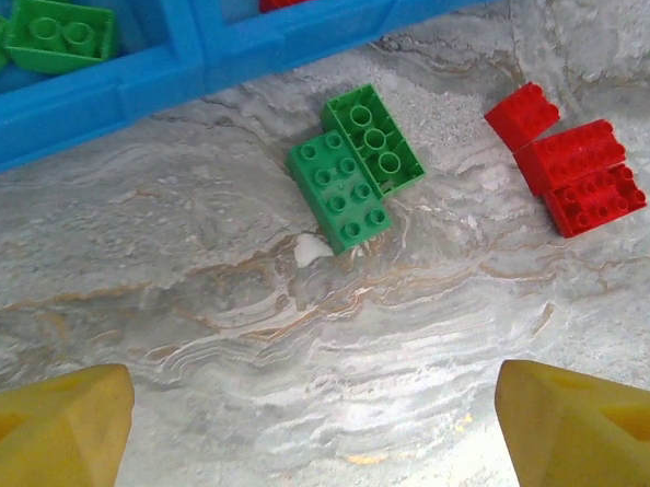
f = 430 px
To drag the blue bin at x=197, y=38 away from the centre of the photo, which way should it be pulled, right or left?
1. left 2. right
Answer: 1. left
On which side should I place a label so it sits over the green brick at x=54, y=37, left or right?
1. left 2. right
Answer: 1. left
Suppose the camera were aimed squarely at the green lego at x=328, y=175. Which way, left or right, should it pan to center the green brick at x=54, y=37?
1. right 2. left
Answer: 2. left
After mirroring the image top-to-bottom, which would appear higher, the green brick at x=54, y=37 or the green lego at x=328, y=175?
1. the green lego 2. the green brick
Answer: 1. the green lego
